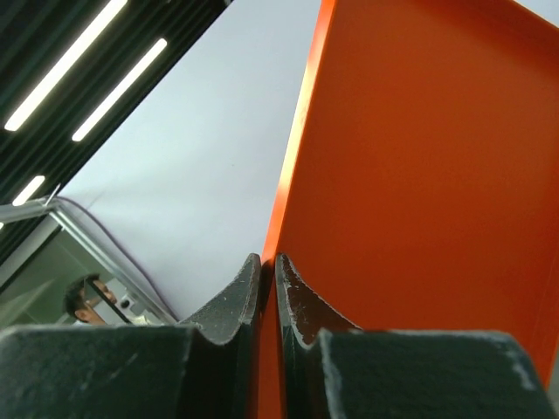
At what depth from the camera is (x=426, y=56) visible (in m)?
0.191

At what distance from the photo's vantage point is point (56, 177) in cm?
271.4

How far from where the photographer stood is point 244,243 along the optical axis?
92.5cm

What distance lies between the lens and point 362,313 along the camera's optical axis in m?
0.178

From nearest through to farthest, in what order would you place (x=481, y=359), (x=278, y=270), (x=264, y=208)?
(x=481, y=359)
(x=278, y=270)
(x=264, y=208)

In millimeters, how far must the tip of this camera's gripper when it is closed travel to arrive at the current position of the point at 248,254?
791

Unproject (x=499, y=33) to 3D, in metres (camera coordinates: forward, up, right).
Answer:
(0.205, 0.108, 0.133)

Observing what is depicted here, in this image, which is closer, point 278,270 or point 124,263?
point 278,270

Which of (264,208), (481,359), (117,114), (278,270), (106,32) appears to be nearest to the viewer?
(481,359)

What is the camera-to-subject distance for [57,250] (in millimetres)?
3336

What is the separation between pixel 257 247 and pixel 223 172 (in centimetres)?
22.0

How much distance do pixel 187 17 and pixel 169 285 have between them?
2450 mm

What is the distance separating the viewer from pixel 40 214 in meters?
0.863

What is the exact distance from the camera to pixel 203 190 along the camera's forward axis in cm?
90.7

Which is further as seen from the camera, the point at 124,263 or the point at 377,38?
the point at 124,263

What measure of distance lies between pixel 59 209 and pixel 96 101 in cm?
197.6

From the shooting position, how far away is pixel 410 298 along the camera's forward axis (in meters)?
0.189

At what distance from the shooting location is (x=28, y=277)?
336.5 centimetres

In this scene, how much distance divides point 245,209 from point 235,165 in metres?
0.118

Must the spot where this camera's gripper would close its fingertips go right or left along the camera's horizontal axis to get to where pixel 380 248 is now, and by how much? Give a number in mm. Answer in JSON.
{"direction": "right", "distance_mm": 57}

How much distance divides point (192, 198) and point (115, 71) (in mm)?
2076

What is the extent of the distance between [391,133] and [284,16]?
0.790 metres

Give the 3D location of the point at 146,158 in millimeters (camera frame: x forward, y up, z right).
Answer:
(902, 143, -352)

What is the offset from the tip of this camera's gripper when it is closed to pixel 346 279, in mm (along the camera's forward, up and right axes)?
(24, -14, 38)

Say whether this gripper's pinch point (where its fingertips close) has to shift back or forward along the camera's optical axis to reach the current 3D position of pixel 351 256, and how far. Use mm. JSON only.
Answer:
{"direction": "forward", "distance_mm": 24}

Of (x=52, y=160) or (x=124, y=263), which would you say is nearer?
(x=124, y=263)

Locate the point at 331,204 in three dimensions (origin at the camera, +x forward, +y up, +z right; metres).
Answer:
(0.167, 0.004, 0.025)
